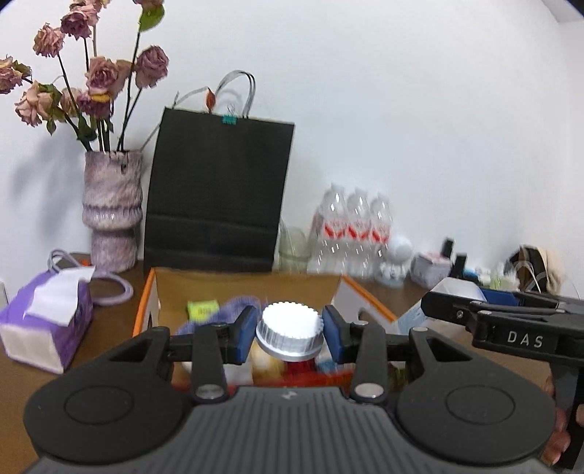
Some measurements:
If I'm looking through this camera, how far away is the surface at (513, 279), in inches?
It's 24.3 in away.
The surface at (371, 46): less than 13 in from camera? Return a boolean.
False
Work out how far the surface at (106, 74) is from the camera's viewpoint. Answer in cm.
Depth: 26.9 cm.
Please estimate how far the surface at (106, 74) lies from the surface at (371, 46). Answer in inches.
Close to 23.7 in.
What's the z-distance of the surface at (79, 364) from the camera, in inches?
The depth is 9.2 in.
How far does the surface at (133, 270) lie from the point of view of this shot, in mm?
Looks like 498 mm.
